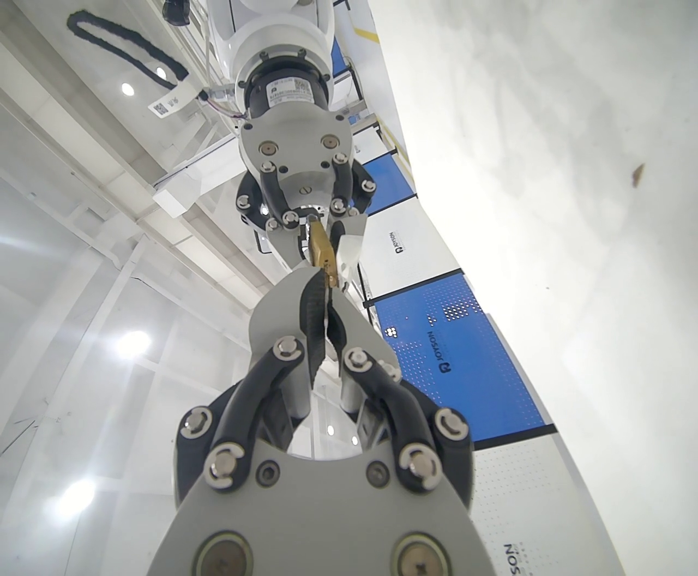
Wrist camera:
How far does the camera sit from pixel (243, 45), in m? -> about 0.172 m
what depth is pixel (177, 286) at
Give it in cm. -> about 394.2 cm
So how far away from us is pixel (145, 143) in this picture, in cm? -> about 392.5 cm
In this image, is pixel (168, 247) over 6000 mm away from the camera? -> no
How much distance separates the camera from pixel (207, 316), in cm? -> about 434.5 cm
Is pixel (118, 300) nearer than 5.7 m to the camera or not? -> yes
